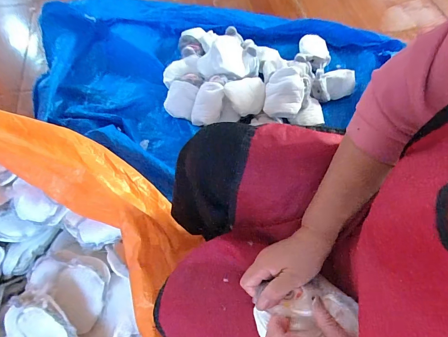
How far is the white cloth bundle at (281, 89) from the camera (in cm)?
97.3
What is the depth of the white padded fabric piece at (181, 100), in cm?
105.9
